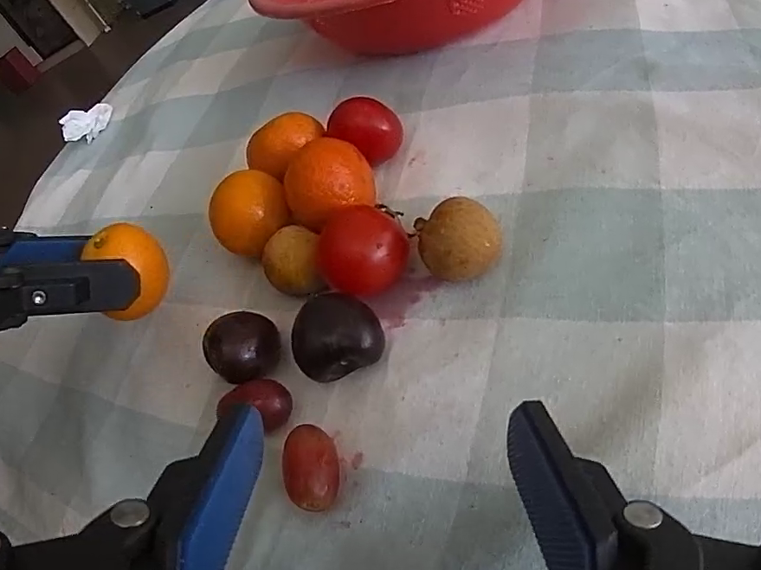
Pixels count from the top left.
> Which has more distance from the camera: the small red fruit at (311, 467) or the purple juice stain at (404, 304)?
the purple juice stain
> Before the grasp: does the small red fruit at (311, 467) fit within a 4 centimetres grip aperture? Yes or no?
yes
